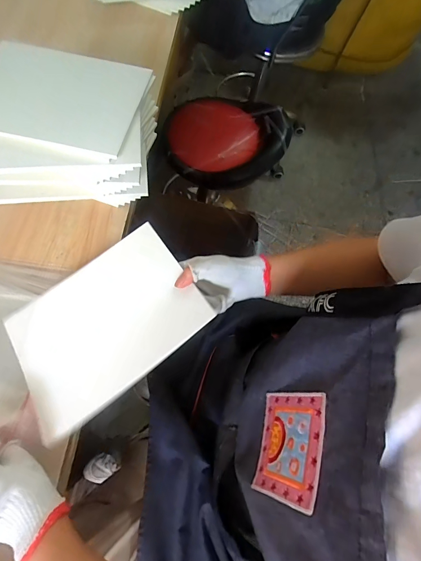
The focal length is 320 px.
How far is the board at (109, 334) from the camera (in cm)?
44.2
